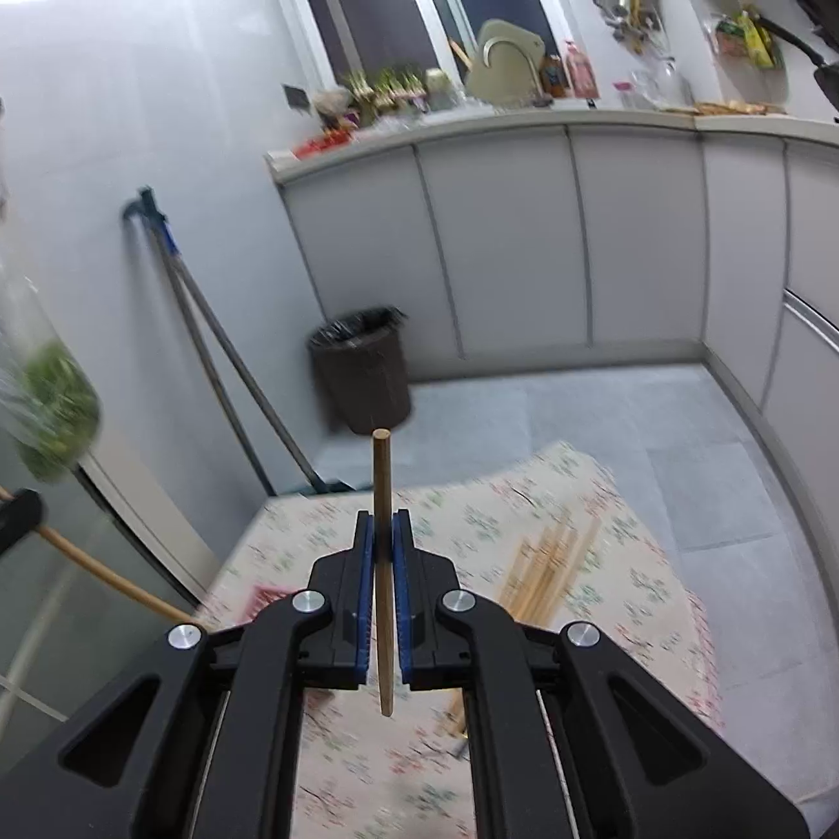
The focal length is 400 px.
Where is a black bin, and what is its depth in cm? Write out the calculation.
Pixel: (359, 359)
Edges: (323, 382), (404, 362)
Size in pixels = sqrt((404 - 323)^2 + (382 - 362)^2) = 83 px
True size: about 22.4 cm
Depth = focal length * true size / size in pixels = 400 * 22.4 / 83 = 108.0 cm
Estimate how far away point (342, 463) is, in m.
1.087
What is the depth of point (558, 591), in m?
0.363
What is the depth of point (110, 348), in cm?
50.6
